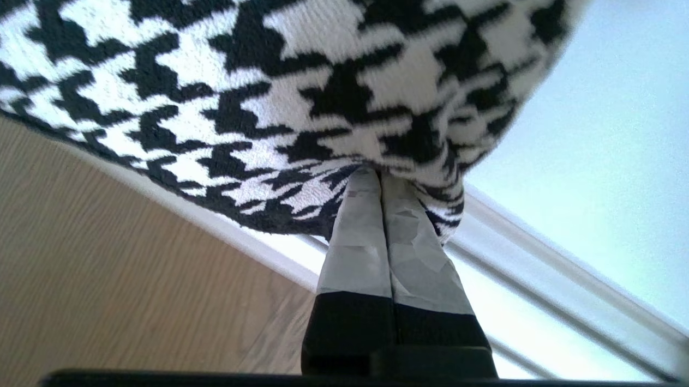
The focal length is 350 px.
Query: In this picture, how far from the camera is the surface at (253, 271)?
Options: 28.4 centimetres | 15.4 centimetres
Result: 28.4 centimetres
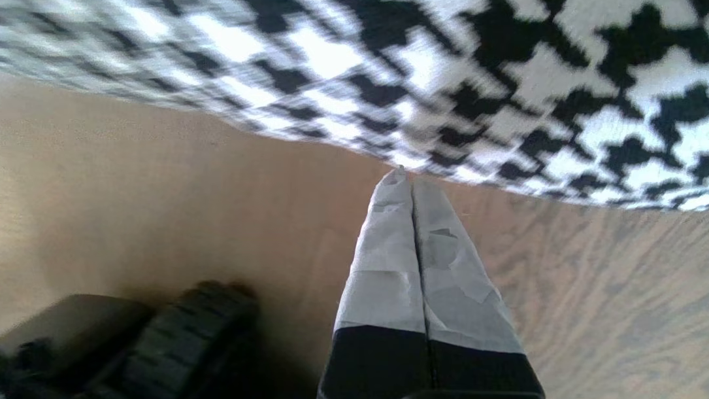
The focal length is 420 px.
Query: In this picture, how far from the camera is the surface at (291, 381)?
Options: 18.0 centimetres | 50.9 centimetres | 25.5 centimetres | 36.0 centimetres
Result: 50.9 centimetres
